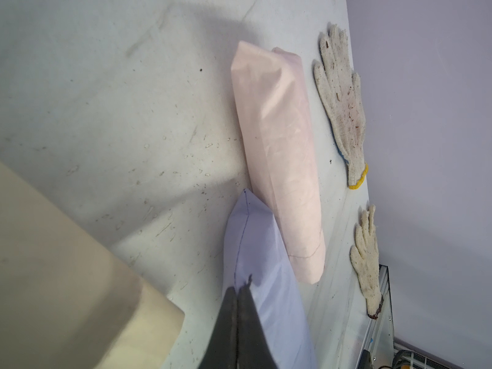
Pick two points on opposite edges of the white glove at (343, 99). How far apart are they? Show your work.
Physical size ≈ 22.4 cm
Edge pixels: (323, 34), (366, 173)
Apparent size = √((366 − 323)² + (173 − 34)²) = 145 px
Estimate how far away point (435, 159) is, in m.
0.389
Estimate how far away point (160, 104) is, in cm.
12.1
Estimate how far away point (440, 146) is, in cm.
37.6
